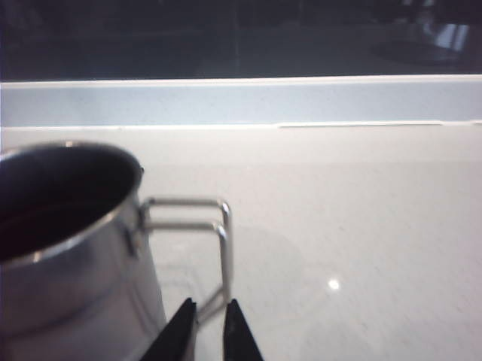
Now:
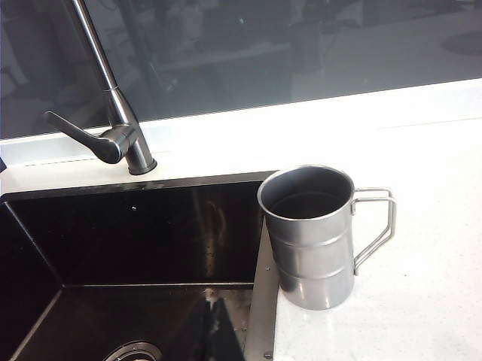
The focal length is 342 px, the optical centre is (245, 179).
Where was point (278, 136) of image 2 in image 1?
[152, 124]
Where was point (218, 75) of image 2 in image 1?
[65, 25]
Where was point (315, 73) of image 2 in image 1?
[204, 42]
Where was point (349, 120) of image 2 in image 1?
[246, 112]
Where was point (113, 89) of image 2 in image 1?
out of view
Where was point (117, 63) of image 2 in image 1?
out of view
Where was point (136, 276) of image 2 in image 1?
out of view
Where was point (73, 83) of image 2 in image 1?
out of view
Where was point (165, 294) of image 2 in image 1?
out of view
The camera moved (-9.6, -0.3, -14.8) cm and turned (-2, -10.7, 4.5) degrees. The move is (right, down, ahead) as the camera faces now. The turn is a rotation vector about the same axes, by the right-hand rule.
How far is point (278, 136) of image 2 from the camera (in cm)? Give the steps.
In image 1: (152, 124)
Lens distortion: small
With the camera's turn undone = (152, 124) rotated by (2, 10.7, -4.5) degrees = (213, 119)
Disparity in x = 213 - 278 = -65 px
Pixels from centre = 213 - 245 = -32 px
Depth = (focal length * move right - pixels from centre * move ahead) / disparity = (342 * (-9.6) - (-32) * (-14.8)) / (-65) = (-3283.2 - 473.6) / (-65) = -3756.8 / (-65) = 57.8 cm
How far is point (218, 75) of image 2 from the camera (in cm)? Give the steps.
In image 1: (65, 25)
Lens distortion: small
With the camera's turn undone = (65, 25) rotated by (2, 10.7, -4.5) degrees = (127, 34)
Disparity in x = 127 - 218 = -91 px
Pixels from centre = 127 - 245 = -118 px
Depth = (focal length * move right - pixels from centre * move ahead) / disparity = (342 * (-9.6) - (-118) * (-14.8)) / (-91) = (-3283.2 - 1746.4) / (-91) = -5029.6 / (-91) = 55.3 cm
